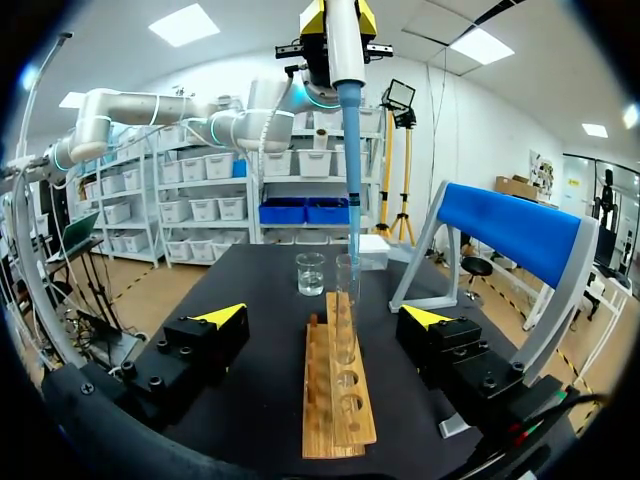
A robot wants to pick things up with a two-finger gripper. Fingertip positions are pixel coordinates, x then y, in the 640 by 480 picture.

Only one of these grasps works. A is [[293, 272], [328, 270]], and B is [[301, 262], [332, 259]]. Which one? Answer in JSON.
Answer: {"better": "A", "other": "slips"}

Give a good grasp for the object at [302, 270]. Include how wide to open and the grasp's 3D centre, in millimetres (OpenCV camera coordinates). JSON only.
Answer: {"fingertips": [[292, 270], [329, 269]], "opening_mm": 84, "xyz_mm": [-31, 82, 472]}

